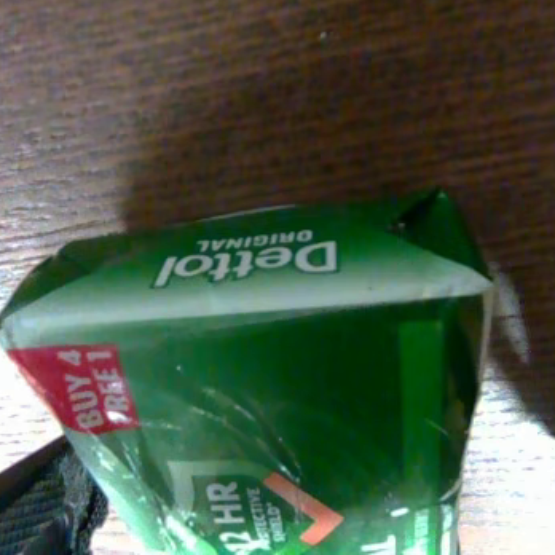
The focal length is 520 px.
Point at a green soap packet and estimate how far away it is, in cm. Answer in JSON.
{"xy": [244, 346], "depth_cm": 5.4}
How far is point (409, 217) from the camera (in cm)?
6.6
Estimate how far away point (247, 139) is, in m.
0.071
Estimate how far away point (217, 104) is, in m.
0.068
